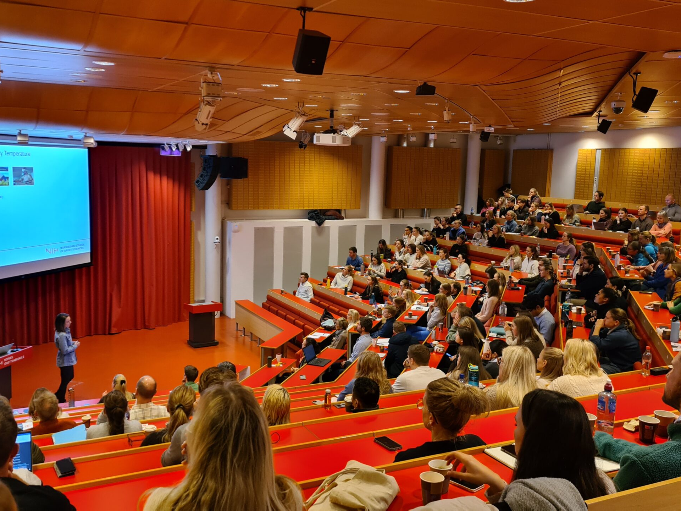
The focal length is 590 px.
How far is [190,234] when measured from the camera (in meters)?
13.7

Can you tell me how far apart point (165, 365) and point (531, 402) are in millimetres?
9219

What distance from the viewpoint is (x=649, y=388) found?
4118mm

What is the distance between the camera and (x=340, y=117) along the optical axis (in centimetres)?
997

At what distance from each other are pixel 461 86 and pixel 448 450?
15.0 ft

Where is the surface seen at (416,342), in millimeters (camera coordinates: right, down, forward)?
(891, 1027, 6951)

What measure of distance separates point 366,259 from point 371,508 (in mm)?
12236

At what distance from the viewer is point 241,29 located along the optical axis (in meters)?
3.89

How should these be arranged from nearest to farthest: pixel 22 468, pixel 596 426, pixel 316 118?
pixel 22 468
pixel 596 426
pixel 316 118

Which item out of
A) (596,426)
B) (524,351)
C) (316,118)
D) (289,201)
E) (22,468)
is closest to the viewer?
(22,468)

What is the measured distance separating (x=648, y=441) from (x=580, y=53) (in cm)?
319

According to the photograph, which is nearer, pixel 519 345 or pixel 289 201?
pixel 519 345

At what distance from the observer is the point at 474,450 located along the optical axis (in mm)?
2725

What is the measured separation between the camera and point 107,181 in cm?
1184

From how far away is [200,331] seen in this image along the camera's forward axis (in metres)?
11.6

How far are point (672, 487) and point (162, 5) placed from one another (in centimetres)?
337

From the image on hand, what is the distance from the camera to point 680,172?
14434 millimetres

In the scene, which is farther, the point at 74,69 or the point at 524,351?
the point at 74,69

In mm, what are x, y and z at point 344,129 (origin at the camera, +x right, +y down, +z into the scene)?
(69, -2445, 11447)

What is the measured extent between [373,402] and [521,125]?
9.71 metres

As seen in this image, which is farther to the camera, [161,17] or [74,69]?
[74,69]

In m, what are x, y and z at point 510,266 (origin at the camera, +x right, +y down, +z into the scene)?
(3.10, 0.20, 10.85)

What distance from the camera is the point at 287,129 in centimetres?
739
